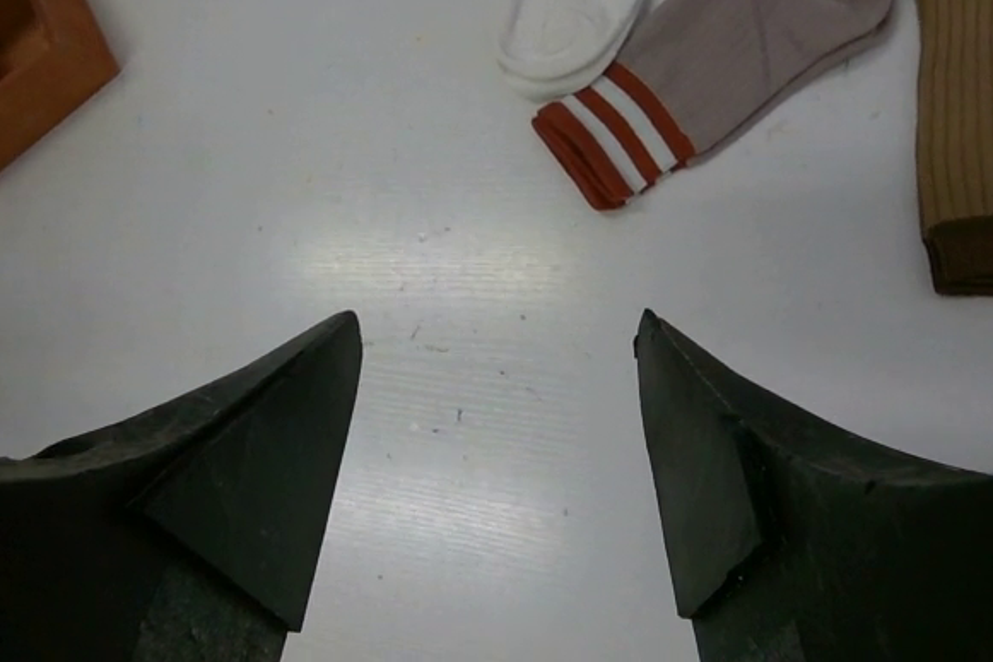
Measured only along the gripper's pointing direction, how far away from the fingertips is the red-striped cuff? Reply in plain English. Looks like 18.9 cm.
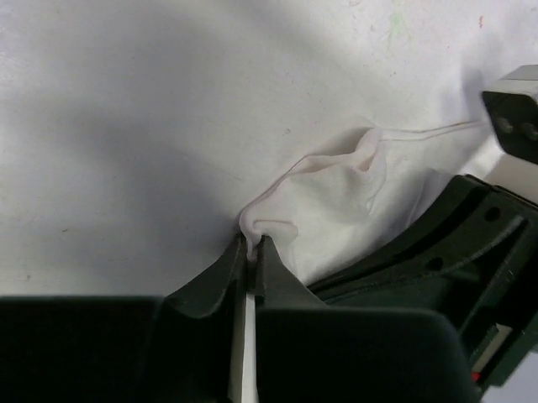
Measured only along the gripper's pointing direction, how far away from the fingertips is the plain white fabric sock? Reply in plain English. Looks like 2.5 cm.
